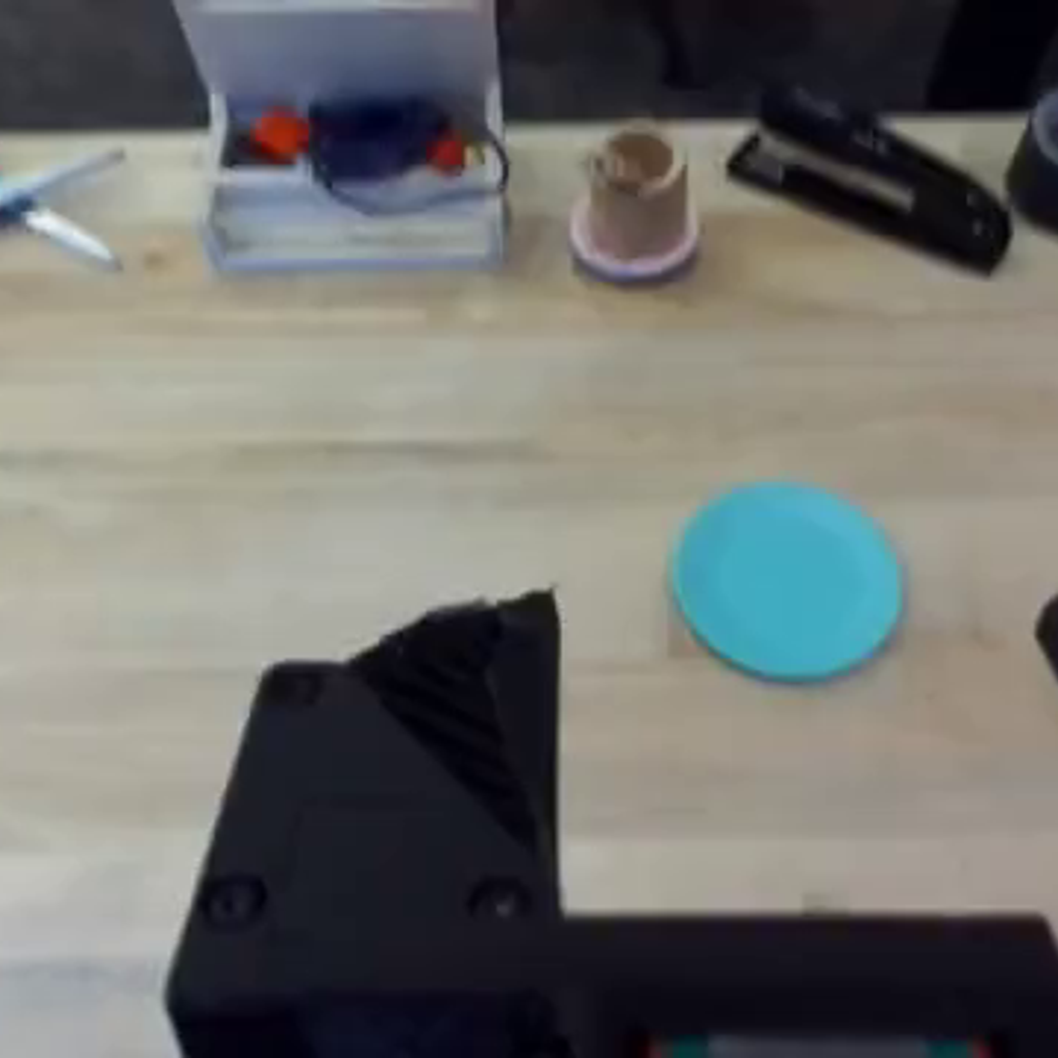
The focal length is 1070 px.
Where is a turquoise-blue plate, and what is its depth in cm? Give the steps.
Position in the image: (786, 568)
Endpoints: (671, 581), (900, 581)
Size in pixels = 900 - 671 = 229 px
Actual size ~ 11.6 cm
Depth = focal length * actual size / size in pixels = 1070 * 11.6 / 229 = 54.2 cm
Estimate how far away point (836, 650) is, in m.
0.525
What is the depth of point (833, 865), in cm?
48.0
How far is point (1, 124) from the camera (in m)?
1.885
